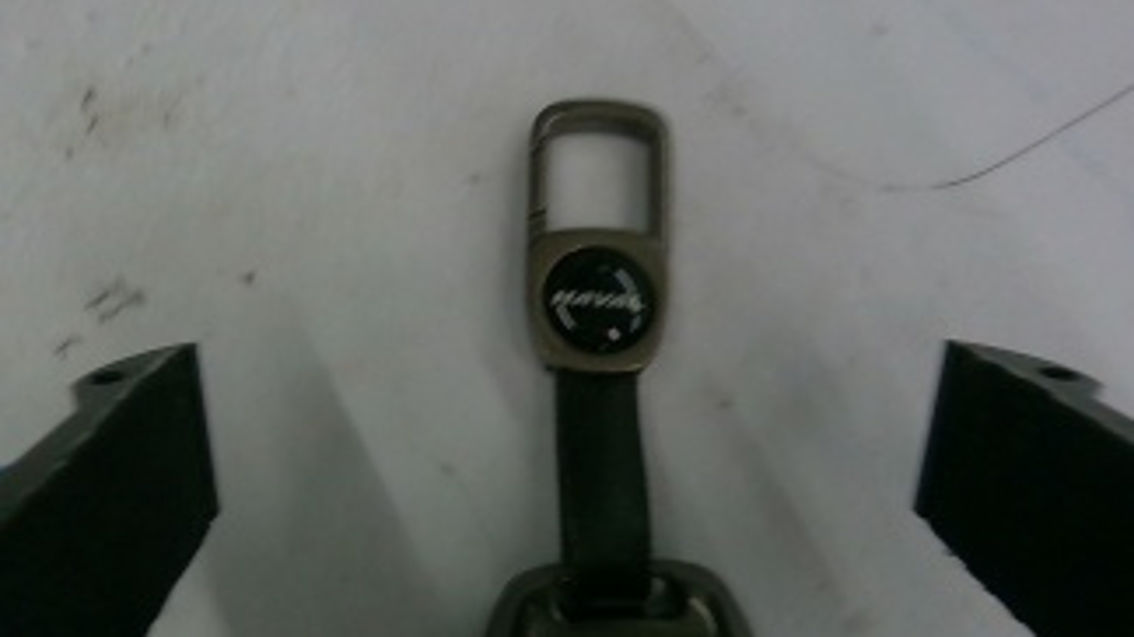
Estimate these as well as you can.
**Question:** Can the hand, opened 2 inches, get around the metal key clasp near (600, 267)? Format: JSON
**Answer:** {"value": true}

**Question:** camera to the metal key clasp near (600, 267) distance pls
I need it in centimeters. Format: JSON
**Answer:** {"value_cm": 11}

